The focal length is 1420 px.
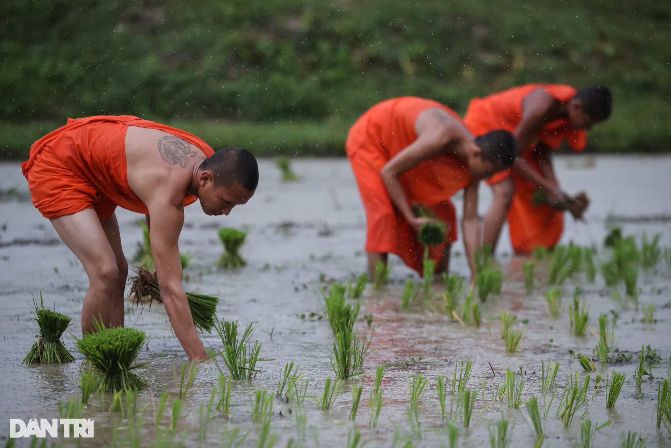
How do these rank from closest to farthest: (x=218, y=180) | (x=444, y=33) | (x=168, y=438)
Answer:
(x=168, y=438) → (x=218, y=180) → (x=444, y=33)

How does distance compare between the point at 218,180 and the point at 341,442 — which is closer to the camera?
the point at 341,442

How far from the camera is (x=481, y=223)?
17297mm

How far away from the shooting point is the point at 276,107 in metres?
36.0

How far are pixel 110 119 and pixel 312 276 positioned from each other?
481cm

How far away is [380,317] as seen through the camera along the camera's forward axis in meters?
9.22

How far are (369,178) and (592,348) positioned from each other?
11.6 feet

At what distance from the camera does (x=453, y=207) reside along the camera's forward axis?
1187 cm

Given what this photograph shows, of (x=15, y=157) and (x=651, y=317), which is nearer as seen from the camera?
(x=651, y=317)

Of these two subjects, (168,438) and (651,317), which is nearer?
(168,438)

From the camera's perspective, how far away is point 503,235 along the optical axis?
58.0ft

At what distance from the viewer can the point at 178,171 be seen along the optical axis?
6.44 meters

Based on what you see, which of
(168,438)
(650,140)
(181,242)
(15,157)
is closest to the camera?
(168,438)

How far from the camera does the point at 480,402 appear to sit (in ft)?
19.9

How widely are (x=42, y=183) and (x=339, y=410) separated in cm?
191

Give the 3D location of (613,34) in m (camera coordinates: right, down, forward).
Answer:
(8.83, -6.00, 45.19)

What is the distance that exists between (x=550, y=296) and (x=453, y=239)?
2.67 metres

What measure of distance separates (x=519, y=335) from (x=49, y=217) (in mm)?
2634

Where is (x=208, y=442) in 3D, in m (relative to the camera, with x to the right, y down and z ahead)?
(-0.45, 0.77, 5.00)

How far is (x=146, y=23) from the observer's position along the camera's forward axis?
131 feet

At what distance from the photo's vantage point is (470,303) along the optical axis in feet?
31.9

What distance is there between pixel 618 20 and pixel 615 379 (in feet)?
139

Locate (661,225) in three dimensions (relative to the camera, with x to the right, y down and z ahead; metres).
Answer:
(4.04, 0.02, 17.61)
